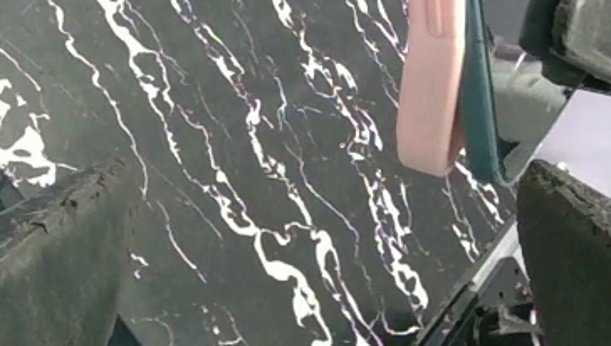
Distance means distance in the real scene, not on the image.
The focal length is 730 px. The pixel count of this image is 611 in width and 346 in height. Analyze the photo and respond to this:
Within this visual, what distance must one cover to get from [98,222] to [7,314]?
0.034 meters

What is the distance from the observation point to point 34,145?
1.244 ft

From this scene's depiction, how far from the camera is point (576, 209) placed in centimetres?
11.3

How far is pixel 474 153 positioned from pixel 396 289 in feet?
1.319

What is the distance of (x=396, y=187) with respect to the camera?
23.05 inches

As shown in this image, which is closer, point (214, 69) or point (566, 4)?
point (566, 4)

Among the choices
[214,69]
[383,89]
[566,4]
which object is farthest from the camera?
[383,89]

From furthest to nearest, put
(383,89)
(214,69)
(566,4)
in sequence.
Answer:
(383,89), (214,69), (566,4)

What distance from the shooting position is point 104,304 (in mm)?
134

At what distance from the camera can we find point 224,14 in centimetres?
50.6

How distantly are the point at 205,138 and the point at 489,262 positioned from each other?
0.307 metres

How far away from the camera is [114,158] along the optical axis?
0.410 meters

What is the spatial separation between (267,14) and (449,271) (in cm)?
25.3

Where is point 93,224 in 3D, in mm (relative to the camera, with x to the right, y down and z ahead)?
(-36, 8, 126)

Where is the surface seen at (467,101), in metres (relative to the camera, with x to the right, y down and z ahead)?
(0.033, -0.015, 0.145)

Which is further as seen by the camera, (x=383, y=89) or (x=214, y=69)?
(x=383, y=89)

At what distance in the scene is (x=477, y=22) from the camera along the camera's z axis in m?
0.131

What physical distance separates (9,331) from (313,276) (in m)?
0.400

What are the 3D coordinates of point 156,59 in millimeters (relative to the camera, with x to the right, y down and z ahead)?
(-92, -71, 451)

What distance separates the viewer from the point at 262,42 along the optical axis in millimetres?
526

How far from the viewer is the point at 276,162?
1.635 ft
